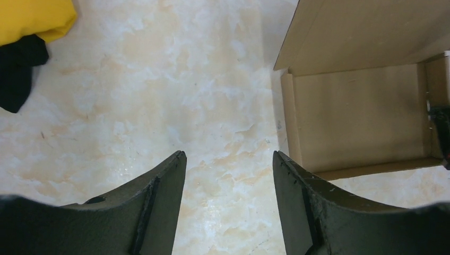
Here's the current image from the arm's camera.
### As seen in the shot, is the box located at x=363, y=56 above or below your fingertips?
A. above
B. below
A

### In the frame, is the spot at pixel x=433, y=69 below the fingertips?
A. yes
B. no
B

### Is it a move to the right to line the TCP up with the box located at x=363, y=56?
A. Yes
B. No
A

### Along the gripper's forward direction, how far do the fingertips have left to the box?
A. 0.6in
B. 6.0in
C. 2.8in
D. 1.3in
B

